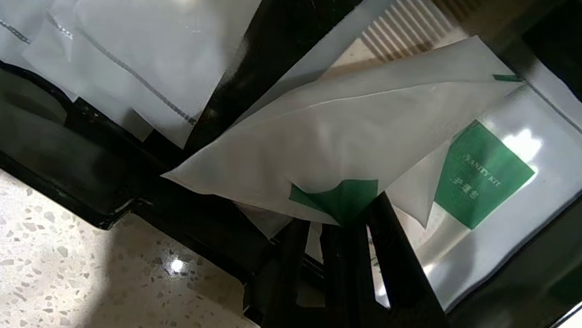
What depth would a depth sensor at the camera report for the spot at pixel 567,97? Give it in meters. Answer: roughly 0.134 m
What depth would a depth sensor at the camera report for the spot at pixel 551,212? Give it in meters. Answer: roughly 0.146 m
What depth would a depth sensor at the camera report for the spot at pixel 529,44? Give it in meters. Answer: roughly 0.130 m
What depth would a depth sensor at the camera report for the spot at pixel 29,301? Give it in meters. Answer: roughly 0.186 m
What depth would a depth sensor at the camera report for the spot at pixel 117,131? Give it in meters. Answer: roughly 0.140 m
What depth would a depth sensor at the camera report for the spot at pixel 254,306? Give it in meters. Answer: roughly 0.117 m
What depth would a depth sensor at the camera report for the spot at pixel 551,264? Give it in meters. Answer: roughly 0.139 m
